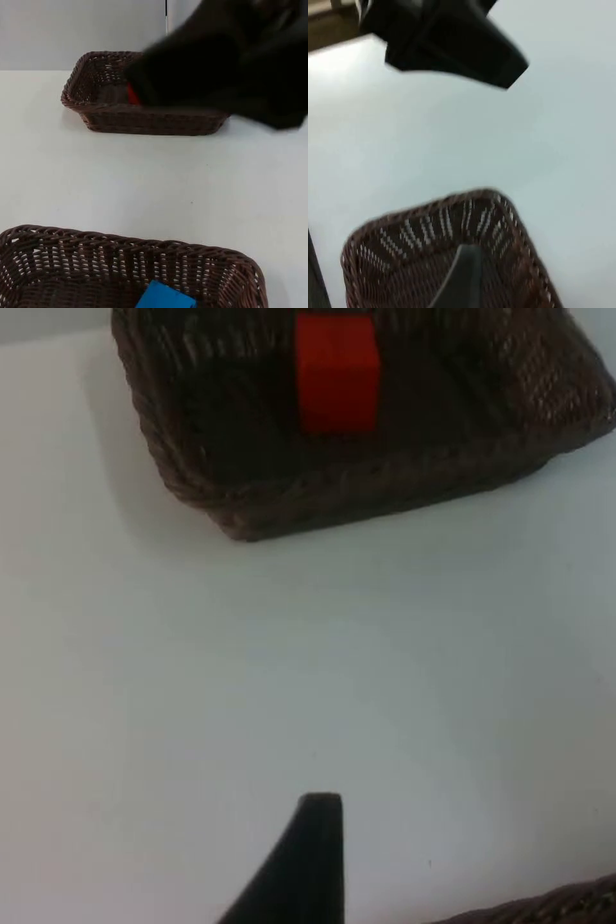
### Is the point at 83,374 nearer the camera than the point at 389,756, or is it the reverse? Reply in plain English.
The point at 389,756 is nearer the lens.

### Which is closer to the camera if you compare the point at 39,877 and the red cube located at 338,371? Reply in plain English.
the point at 39,877

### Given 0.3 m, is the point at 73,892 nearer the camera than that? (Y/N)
N

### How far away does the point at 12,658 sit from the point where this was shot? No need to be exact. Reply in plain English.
That's 0.45 m.

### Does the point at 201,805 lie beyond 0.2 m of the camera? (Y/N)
Y

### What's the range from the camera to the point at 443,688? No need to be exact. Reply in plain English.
Roughly 0.46 m.

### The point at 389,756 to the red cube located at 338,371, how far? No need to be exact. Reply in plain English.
It's about 0.24 m.

